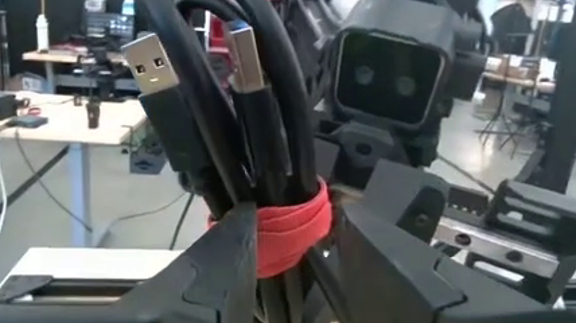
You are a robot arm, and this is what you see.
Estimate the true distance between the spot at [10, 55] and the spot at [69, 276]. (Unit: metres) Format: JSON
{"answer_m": 4.31}

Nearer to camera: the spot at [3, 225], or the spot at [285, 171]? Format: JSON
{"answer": "spot at [285, 171]"}

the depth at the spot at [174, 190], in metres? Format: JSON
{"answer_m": 3.17}

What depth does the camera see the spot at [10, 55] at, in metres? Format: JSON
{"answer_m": 4.02}

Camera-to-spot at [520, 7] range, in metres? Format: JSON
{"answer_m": 4.57}

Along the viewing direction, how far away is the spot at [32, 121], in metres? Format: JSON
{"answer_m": 1.66}

